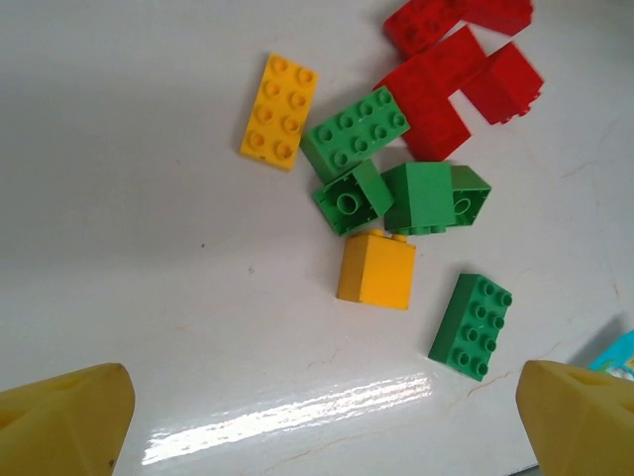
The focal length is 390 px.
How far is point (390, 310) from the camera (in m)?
0.25
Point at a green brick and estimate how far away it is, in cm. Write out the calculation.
Position in the image: (466, 342)
Opposite edges: (455, 369), (490, 280)
Apparent size = √((490 − 455)² + (369 − 280)²) = 96 px
Real size ≈ 6.2 cm
Depth = focal length × real size ÷ apparent size = 390 × 6.2 ÷ 96 = 25.2 cm
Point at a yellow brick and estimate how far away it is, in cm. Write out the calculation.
Position in the image: (287, 86)
Opposite edges: (254, 104), (305, 120)
Apparent size = √((305 − 254)² + (120 − 104)²) = 53 px
Real size ≈ 3.1 cm
Depth = focal length × real size ÷ apparent size = 390 × 3.1 ÷ 53 = 22.8 cm
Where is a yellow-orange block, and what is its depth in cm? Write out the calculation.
Position in the image: (377, 265)
Opposite edges: (342, 262), (412, 273)
Apparent size = √((412 − 342)² + (273 − 262)²) = 71 px
Real size ≈ 4.3 cm
Depth = focal length × real size ÷ apparent size = 390 × 4.3 ÷ 71 = 23.6 cm
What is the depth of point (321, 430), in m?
0.23
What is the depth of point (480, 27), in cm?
29.4
